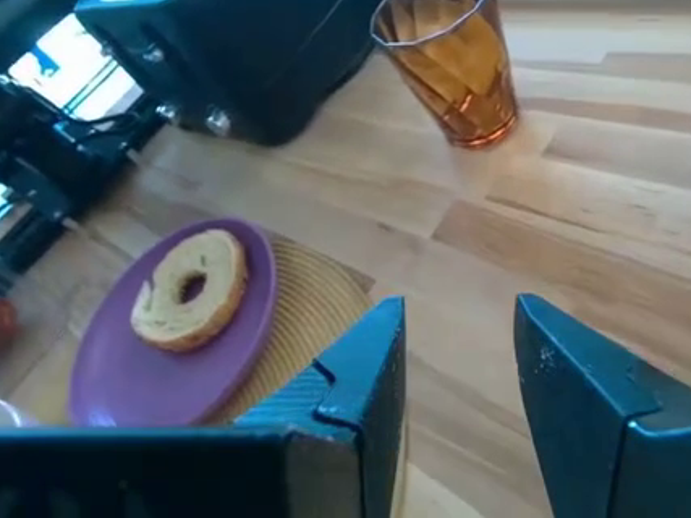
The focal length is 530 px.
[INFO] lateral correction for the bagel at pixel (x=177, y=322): Left
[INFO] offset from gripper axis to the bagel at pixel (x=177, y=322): 19.5 cm left, then 15.8 cm down
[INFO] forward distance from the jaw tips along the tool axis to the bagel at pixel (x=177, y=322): 26.1 cm
